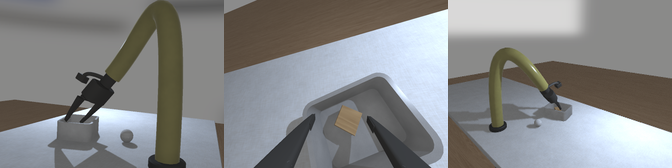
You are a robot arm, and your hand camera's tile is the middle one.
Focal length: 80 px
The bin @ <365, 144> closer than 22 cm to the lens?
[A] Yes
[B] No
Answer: A
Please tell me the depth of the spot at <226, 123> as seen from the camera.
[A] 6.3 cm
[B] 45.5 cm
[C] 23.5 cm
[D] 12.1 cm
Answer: C
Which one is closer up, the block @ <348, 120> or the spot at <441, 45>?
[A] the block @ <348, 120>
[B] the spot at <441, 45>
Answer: A
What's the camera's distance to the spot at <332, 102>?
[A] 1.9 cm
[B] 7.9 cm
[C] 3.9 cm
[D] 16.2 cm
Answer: D
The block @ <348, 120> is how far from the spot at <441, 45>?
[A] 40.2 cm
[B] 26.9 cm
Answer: B
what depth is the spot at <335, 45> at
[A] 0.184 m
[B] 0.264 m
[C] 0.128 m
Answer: B
